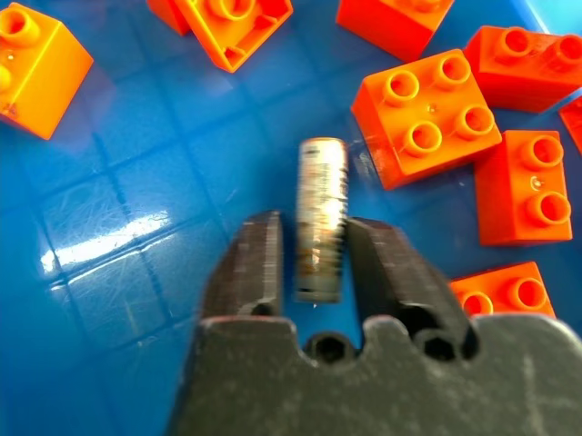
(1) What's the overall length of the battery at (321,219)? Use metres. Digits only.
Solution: 0.047
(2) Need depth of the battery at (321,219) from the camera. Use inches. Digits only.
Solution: 4.0
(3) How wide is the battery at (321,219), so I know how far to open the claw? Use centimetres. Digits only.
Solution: 1.4
